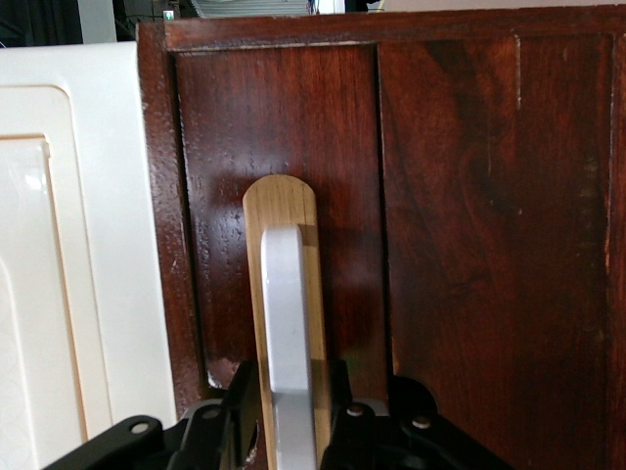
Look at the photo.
The spot at (605, 159) and the handle seen at (290, 303) differ in depth, and the closer of them is the handle seen at (290, 303).
The spot at (363, 302) appears at a camera distance of 16 cm.
The distance between the lens and the spot at (465, 379) is 17 cm.
In this photo, of the spot at (308, 374) and the spot at (466, 308), the one closer to the camera is the spot at (308, 374).
The distance between the lens and the spot at (456, 296) is 16 cm.
As far as I can tell, the spot at (440, 388) is 17 cm from the camera.
Straight-line distance, the spot at (363, 302) to the handle seen at (290, 303): 4 cm.
